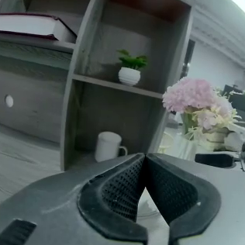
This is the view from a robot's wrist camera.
The Euclidean distance from the white mug at <108, 147> to the spot at <184, 32> measures 16.8 inches.
Going straight from the small potted plant at <131, 67> to the spot at <224, 7> covers 103.4 inches.
The depth at the white mug at <108, 147> is 15.8 inches.
With the spot at <61, 58> set to zero depth, the spot at <233, 39> sits at 53.9 inches.
